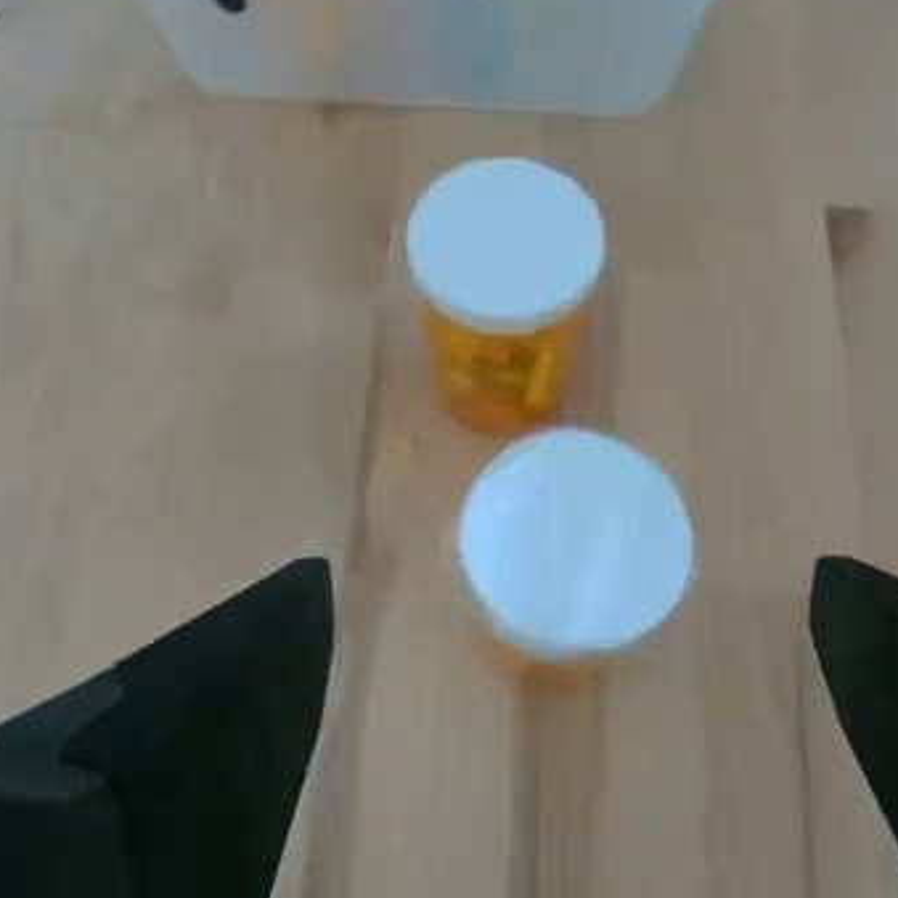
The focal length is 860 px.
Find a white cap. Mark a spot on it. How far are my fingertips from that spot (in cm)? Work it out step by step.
Where the fingertips would meet: pixel (579, 600), depth ≈ 11.0 cm
White cap: pixel (507, 229), depth ≈ 19.3 cm
Forward = object depth - fingertip depth = 19.3 - 11.0 = 8.3 cm
Right of the fingertips ≈ -0.8 cm
Down from the fingertips ≈ -6.9 cm
Total distance = √(forward² + right² + down²) = √(8.3² + (-0.8)² + (-6.9)²) = 10.8 cm
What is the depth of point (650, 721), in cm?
21.5
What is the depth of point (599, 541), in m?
0.165
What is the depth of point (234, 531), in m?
0.231
